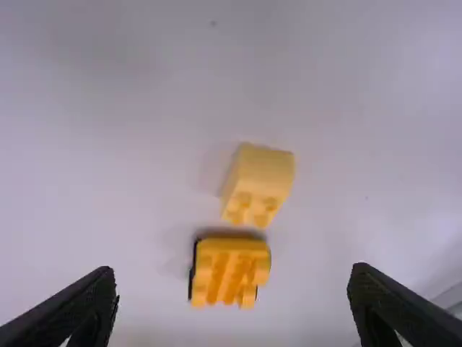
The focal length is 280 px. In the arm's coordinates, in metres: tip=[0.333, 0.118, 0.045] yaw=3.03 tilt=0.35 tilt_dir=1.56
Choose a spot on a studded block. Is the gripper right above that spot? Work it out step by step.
Studded block: pixel (263, 173)
Where the gripper would land: (227, 134)
Offset right in the image ≈ 0.019 m
Offset up in the image ≈ -0.018 m
Image right, in the arm's axes = (cos(yaw), sin(yaw)) = (cos(3.03), sin(3.03)) = (-0.994, 0.111)
Image up, in the arm's axes = (-sin(yaw), cos(yaw)) = (-0.111, -0.994)
Move = offset right × image right + offset up × image up = 0.019 × (-0.994, 0.111) + (-0.018) × (-0.111, -0.994) = (-0.017, 0.020) m
New position = tip + move = (0.333, 0.118) + (-0.017, 0.020) = (0.316, 0.138) m
Distance to move = √((-0.017)² + 0.020²) = 0.026 m
Lined up (within 0.02 m)? 0.026 ≥ 0.02, so no
